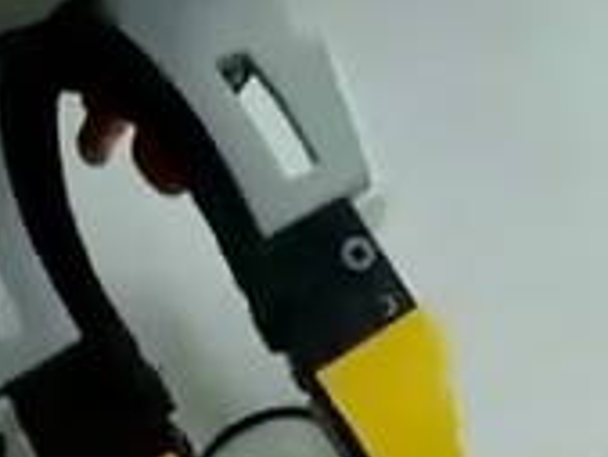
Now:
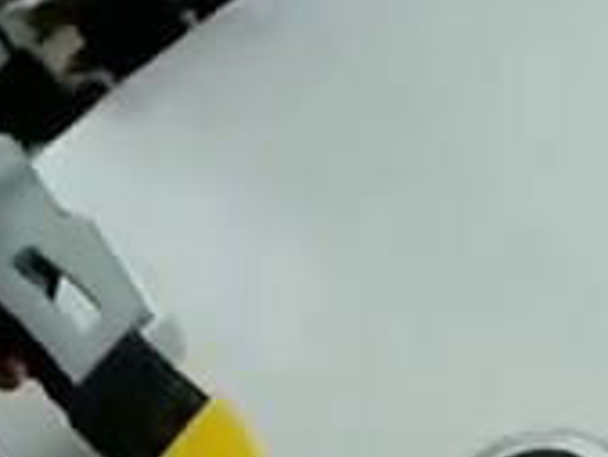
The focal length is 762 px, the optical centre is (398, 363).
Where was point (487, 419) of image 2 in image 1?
out of view
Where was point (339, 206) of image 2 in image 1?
[504, 155]
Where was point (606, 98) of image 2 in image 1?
out of view
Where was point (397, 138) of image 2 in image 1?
[573, 110]
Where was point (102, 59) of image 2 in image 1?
out of view
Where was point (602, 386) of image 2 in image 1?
out of view
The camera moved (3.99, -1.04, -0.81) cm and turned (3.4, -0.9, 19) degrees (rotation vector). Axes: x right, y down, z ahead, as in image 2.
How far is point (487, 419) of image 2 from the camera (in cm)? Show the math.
Same point in image 1: out of view, so can't triangulate
Estimated depth ≈ 18.2 cm
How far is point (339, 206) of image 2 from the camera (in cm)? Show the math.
Same point in image 1: (504, 155)
Lens distortion: too large to triangulate
Estimated depth ≈ 27.5 cm
